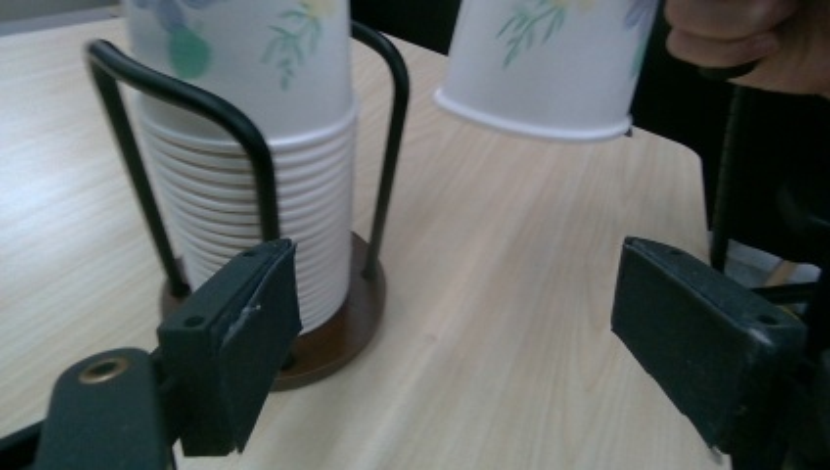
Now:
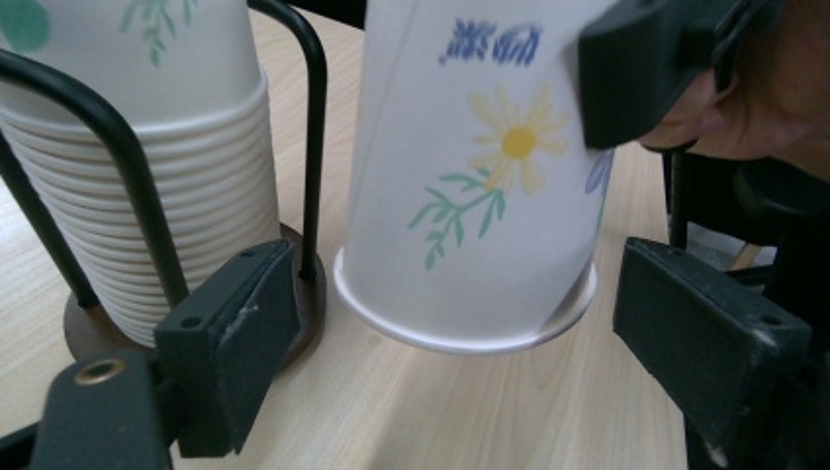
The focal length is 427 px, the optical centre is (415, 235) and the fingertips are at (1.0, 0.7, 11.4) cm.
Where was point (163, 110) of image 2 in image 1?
[283, 127]
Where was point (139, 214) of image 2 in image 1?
[264, 216]
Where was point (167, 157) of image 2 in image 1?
[284, 166]
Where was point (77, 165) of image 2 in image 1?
[208, 172]
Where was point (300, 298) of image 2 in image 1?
[362, 297]
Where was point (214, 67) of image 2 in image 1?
[325, 90]
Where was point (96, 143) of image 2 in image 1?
[229, 154]
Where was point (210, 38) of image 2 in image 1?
[326, 65]
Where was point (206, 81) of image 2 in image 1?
[318, 101]
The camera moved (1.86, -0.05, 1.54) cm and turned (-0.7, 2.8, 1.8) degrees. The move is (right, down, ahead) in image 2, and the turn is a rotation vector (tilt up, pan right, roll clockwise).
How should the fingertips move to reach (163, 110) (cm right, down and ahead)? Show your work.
Match in image 1: (283, 127)
Lens distortion: small
With the camera's turn undone = (283, 127) rotated by (0.7, -2.8, -1.8) degrees = (256, 124)
Parallax in x = 256 - 163 = 93 px
Pixels from centre = 256 - 415 = -159 px
Depth = (focal length * move right - pixels from centre * move ahead) / parallax = (427 * 1.86 - (-159) * 1.54) / 93 = (794.22 - (-244.86)) / 93 = 1039.08 / 93 = 11.2 cm
Right of the camera = (x - centre x) * depth / focal length = (163 - 415) * 11.2 / 427 = -6.6 cm
Down from the camera = (y - centre y) * depth / focal length = (110 - 235) * 11.2 / 427 = -3.3 cm
From the fingertips = (right, down, depth) - fingertips = (-6.6, -3.3, 11.2) - (1.0, 0.7, 11.4) = (-7.6, -4.0, -0.2) cm
Is that point where the fingertips would close? no
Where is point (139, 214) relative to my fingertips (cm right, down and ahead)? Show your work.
Match in image 1: (264, 216)
Lens distortion: small
With the camera's turn undone = (264, 216) rotated by (0.7, -2.8, -1.8) degrees = (239, 216)
Parallax in x = 239 - 139 = 100 px
Pixels from centre = 239 - 415 = -176 px
Depth = (focal length * move right - pixels from centre * move ahead) / parallax = (427 * 1.86 - (-176) * 1.54) / 100 = (794.22 - (-271.04)) / 100 = 1065.26 / 100 = 10.7 cm
Right of the camera = (x - centre x) * depth / focal length = (139 - 415) * 10.7 / 427 = -6.9 cm
Down from the camera = (y - centre y) * depth / focal length = (214 - 235) * 10.7 / 427 = -0.5 cm
From the fingertips = (right, down, depth) - fingertips = (-6.9, -0.5, 10.7) - (1.0, 0.7, 11.4) = (-7.9, -1.2, -0.7) cm
Is that point where the fingertips would close? no
